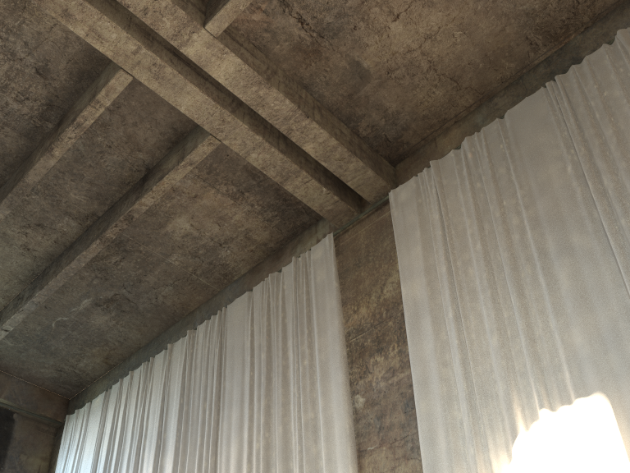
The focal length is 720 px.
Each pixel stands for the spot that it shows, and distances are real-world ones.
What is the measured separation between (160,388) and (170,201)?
340 centimetres

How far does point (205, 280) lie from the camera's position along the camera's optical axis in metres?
12.8

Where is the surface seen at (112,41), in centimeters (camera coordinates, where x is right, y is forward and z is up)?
(-240, 885, 229)

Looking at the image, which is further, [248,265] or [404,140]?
[248,265]

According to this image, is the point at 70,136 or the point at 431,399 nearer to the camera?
the point at 431,399

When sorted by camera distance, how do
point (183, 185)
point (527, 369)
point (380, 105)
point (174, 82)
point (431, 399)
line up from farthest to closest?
point (183, 185), point (380, 105), point (174, 82), point (431, 399), point (527, 369)

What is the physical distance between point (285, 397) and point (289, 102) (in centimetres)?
393

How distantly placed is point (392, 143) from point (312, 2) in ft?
8.00

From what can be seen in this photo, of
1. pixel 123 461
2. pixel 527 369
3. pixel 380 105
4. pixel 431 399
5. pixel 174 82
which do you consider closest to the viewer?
pixel 527 369

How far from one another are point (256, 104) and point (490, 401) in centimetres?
478

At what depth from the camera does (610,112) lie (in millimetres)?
8341

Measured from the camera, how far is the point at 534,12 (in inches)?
370

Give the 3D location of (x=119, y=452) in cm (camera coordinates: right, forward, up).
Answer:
(-349, 1242, -382)

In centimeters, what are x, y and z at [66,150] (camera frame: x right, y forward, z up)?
(-339, 997, 116)

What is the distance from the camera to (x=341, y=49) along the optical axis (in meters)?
9.66

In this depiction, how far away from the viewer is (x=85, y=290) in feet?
42.2

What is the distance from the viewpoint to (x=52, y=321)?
13.5 meters

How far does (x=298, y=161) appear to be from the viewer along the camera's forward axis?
10.4 meters

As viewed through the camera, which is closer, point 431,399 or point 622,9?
point 431,399

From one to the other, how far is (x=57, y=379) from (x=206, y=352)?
15.8ft

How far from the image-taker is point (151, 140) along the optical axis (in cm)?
1058

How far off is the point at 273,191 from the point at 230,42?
2.79 meters

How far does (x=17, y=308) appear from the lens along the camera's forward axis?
12.5m
